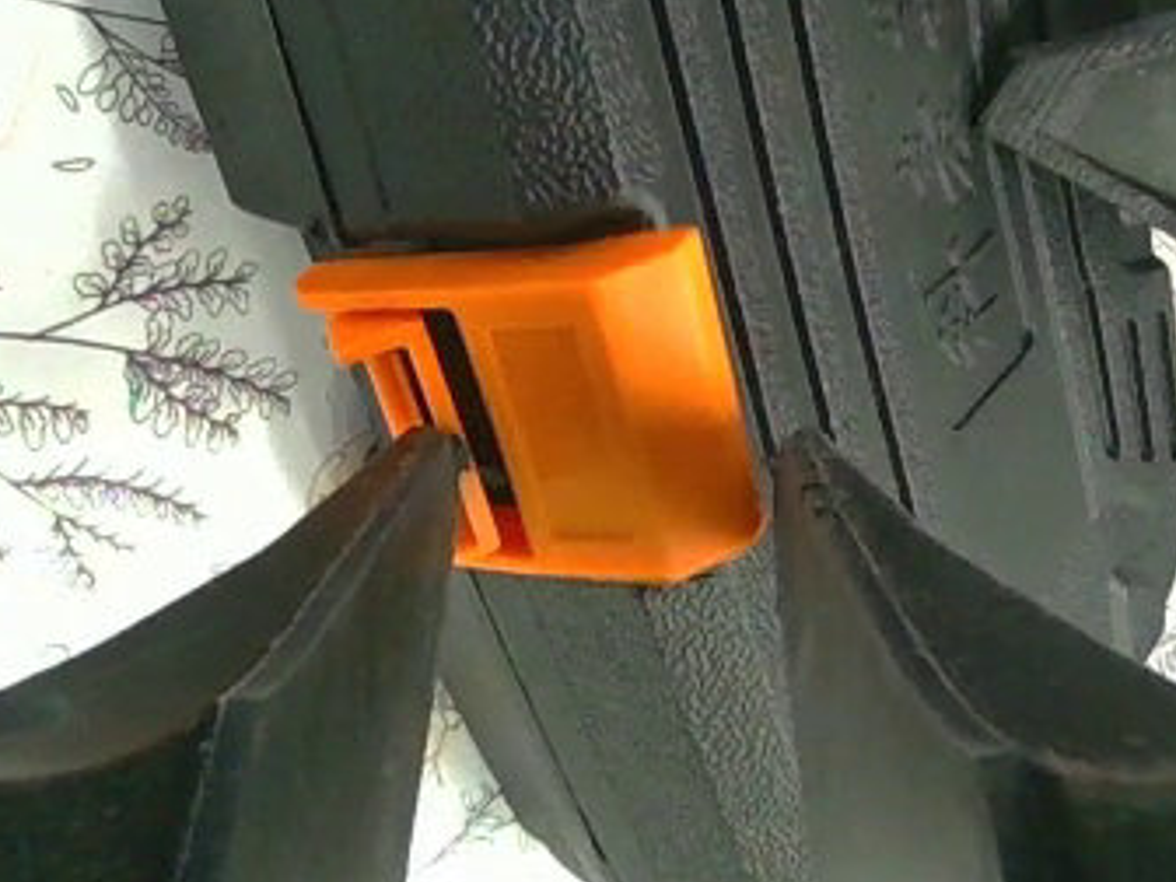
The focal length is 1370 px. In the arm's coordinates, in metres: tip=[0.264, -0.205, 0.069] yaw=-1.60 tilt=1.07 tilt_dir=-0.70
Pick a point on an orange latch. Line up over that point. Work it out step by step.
Orange latch: pixel (575, 362)
Going straight down, the gripper lands at: (607, 453)
Gap right in the image ≈ -0.010 m
Gap up in the image ≈ 0.012 m
Image right, in the arm's axes = (cos(yaw), sin(yaw)) = (cos(-1.60), sin(-1.60)) = (-0.029, -1.000)
Image up, in the arm's axes = (-sin(yaw), cos(yaw)) = (1.000, -0.029)
Move = gap right × image right + gap up × image up = -0.010 × (-0.029, -1.000) + 0.012 × (1.000, -0.029) = (0.012, 0.010) m
New position = tip + move = (0.264, -0.205) + (0.012, 0.010) = (0.276, -0.195) m
Length of the move = √(0.012² + 0.010²) = 0.016 m
Lined up already (within 0.02 m)? 0.016 < 0.02, so yes
